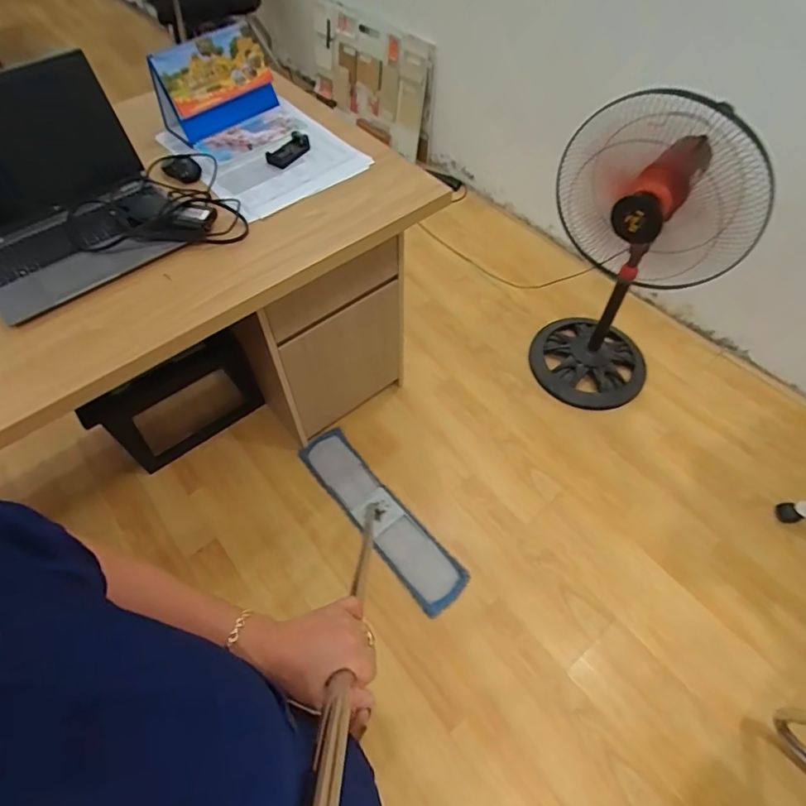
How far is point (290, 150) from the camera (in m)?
1.05
